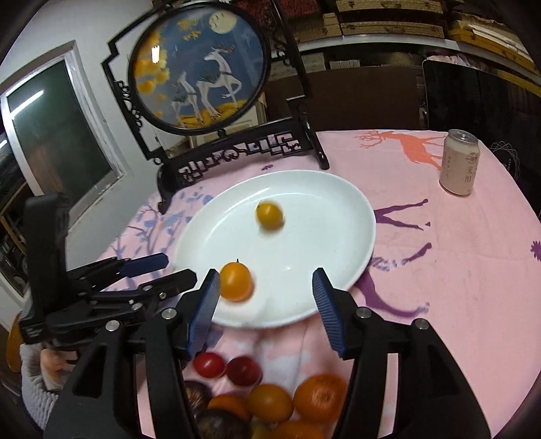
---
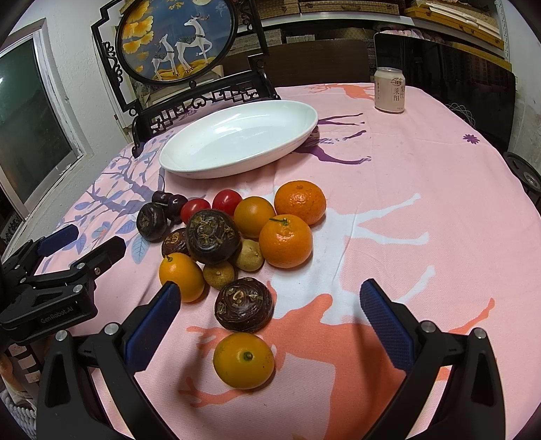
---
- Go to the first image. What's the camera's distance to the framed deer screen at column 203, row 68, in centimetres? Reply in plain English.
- Depth: 31.3 centimetres.
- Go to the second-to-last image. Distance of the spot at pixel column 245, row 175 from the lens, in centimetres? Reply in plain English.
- The depth is 44.4 centimetres.
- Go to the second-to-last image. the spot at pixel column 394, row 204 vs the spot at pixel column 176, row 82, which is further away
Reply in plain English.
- The spot at pixel column 176, row 82, by depth.
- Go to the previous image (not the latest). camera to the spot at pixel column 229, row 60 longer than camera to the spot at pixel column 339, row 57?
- no
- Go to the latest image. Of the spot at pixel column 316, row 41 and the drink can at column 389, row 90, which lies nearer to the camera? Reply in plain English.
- Pretty sure it's the drink can at column 389, row 90.
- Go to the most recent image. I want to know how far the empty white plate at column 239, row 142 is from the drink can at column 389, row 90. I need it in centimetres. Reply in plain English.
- They're about 29.9 centimetres apart.
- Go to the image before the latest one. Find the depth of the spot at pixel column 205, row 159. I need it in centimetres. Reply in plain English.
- Somewhere near 44.8 centimetres.
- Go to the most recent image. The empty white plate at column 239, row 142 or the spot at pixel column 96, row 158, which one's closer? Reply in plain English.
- Looks like the empty white plate at column 239, row 142.
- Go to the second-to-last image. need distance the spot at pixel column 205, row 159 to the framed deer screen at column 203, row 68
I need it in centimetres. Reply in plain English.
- Looks like 21.0 centimetres.
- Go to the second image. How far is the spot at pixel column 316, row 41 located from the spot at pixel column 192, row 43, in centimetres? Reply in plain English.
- About 80.0 centimetres, straight-line.
